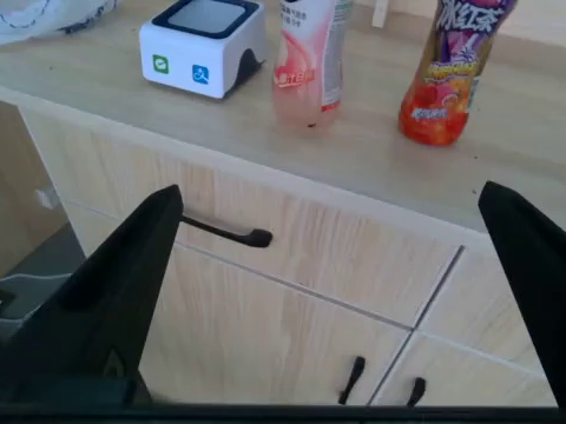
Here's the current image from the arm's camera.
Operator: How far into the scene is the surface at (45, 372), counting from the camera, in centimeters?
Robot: It's 6.3 centimeters away.
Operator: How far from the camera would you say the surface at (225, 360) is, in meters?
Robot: Depth: 0.666 meters.
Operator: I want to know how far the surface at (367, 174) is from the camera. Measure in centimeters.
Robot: 33.1 centimeters or so.
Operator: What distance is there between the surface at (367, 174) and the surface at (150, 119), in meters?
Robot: roughly 0.211 meters
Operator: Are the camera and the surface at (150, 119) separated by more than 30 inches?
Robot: No.
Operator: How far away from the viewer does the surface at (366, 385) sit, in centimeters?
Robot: The depth is 51.9 centimeters.
